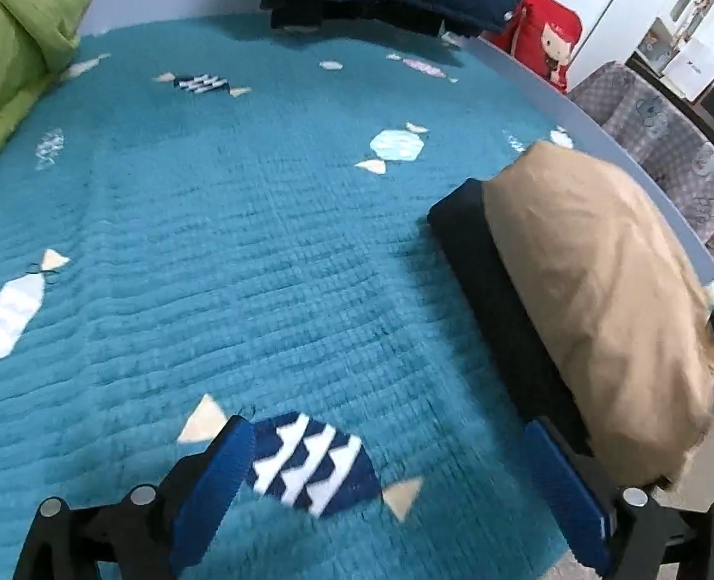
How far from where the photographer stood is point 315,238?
1.103 feet

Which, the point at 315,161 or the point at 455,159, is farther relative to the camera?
the point at 455,159

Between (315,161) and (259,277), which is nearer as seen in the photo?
(259,277)

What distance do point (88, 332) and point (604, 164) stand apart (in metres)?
0.464

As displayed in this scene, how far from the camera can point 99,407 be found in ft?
0.654

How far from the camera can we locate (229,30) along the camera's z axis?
649 mm

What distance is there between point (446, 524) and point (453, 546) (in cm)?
1.9

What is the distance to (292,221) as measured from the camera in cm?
34.1

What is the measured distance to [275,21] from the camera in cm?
61.6

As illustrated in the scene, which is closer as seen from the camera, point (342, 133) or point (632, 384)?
point (632, 384)

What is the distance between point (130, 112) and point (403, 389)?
1.607 ft

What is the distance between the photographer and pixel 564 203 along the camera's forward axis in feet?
0.760

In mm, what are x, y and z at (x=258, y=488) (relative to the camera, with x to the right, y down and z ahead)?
(-66, 125, 204)

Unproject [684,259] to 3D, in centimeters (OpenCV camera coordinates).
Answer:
(37.1, -4.5, 29.5)

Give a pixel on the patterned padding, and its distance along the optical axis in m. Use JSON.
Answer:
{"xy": [682, 173], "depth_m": 0.565}

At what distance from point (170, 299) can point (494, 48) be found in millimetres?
1094

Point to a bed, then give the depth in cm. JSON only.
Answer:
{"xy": [209, 245], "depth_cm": 30.1}

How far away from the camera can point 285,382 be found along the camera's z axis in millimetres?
251

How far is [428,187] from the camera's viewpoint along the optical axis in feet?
1.433
